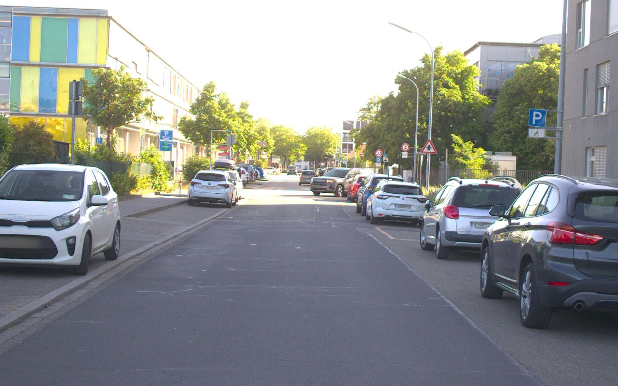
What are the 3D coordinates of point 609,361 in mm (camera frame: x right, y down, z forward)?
(2690, 1525, 9817)

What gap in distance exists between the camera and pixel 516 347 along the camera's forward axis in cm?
1030

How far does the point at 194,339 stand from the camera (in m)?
10.1

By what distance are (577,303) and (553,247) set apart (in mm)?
605

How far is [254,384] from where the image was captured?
8.08 meters

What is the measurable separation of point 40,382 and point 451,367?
3.29 metres

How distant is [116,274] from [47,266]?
4.88 ft

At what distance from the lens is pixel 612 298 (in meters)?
10.5

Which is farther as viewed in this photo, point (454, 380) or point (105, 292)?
point (105, 292)

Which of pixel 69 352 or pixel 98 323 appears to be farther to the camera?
pixel 98 323

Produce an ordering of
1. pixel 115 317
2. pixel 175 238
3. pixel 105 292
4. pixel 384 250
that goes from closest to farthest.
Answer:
pixel 115 317, pixel 105 292, pixel 384 250, pixel 175 238

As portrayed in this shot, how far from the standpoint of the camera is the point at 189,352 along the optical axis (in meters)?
9.44

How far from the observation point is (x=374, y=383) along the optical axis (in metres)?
8.27

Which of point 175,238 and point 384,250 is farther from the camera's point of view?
point 175,238

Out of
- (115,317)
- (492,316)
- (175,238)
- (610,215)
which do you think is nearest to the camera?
(610,215)

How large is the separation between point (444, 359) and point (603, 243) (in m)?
2.20

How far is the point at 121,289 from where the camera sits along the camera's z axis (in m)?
14.1

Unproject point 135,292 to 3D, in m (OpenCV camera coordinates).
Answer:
(-2.11, 1.27, 13.57)

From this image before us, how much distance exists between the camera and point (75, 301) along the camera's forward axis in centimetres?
1281

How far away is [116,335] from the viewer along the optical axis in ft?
33.9

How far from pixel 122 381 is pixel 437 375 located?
96.2 inches

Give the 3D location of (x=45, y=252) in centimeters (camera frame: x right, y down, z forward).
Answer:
(-344, 83, 1453)

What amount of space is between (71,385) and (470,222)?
12601 millimetres
